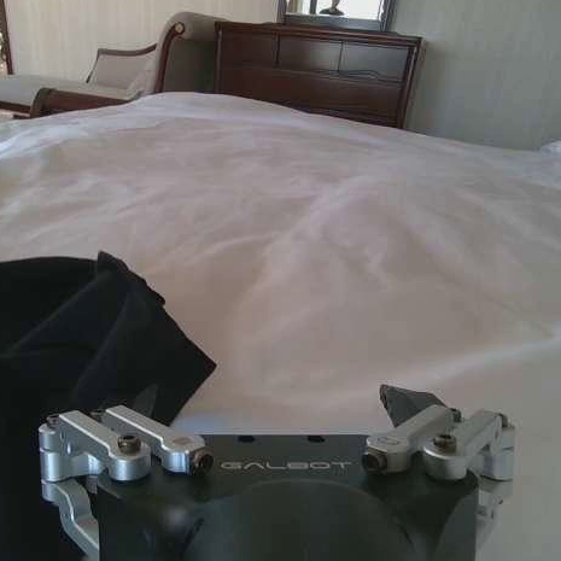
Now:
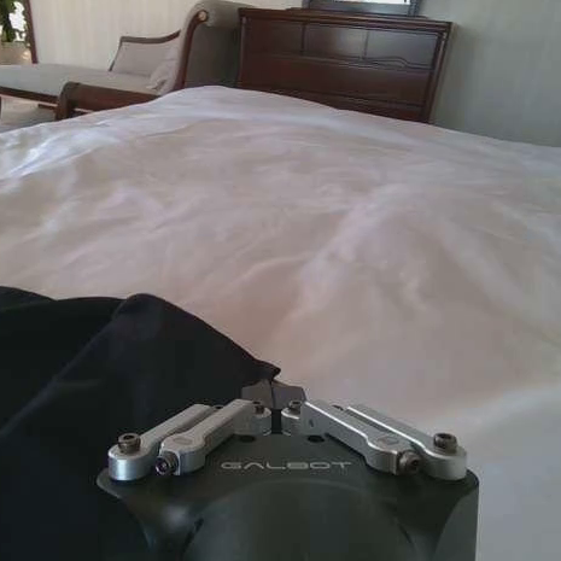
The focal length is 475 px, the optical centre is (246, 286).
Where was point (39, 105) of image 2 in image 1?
[14, 116]
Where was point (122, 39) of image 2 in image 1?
[99, 51]
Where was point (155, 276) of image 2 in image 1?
[118, 252]
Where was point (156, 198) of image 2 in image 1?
[124, 185]
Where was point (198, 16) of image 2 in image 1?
[174, 28]
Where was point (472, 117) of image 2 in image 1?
[443, 129]
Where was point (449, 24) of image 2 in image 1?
[419, 39]
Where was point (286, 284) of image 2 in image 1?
[251, 259]
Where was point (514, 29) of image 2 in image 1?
[481, 46]
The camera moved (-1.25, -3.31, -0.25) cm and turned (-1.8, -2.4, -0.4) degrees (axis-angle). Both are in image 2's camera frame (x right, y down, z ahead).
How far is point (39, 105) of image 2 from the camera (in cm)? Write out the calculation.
Same point in image 1: (14, 116)
Lens distortion: small
Without the rotation = (14, 116) rotated by (1.8, 2.4, 0.4) degrees = (37, 101)
Parallax in y = 101 − 105 = -4 px, too small to triangulate
Depth by eye ≈ 385.8 cm
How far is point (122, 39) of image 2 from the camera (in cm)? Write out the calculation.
Same point in image 1: (99, 51)
Lens distortion: small
Without the rotation = (99, 51) rotated by (1.8, 2.4, 0.4) degrees = (120, 34)
Parallax in y = 34 − 39 = -5 px, too small to triangulate
Depth by eye ≈ 353.8 cm
